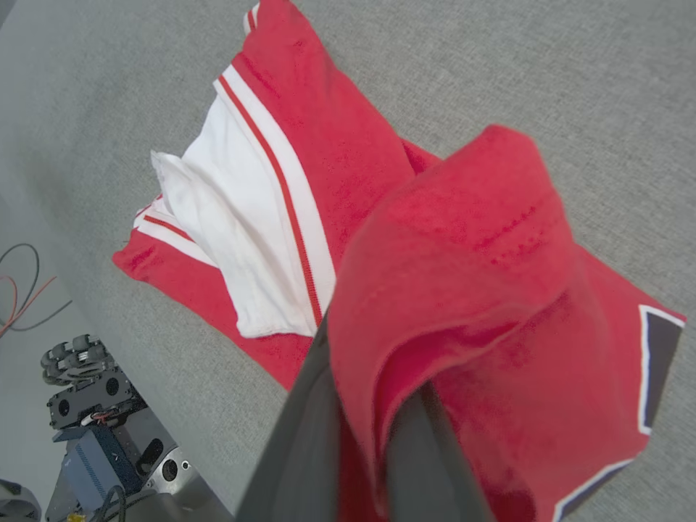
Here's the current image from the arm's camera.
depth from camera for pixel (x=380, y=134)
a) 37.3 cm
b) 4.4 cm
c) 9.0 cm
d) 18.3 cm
d
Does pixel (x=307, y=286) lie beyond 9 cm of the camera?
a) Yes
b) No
a
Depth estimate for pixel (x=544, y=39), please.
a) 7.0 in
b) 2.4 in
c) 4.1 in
a
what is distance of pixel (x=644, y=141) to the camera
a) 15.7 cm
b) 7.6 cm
a
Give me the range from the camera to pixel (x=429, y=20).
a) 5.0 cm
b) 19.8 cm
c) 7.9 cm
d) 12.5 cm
b
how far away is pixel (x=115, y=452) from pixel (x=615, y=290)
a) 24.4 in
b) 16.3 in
a
